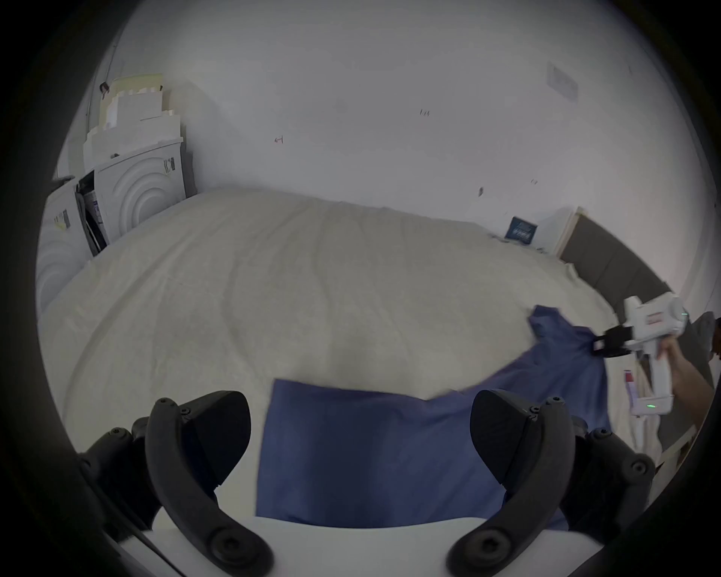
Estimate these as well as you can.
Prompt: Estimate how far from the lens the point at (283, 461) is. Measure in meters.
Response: 0.175 m

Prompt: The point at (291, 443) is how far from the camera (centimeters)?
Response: 19.3 cm

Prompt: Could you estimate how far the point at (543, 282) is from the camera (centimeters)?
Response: 56.6 cm

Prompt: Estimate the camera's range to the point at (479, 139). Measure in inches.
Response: 26.8 in

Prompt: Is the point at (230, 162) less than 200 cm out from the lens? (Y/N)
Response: Y

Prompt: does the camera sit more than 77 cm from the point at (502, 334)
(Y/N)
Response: N

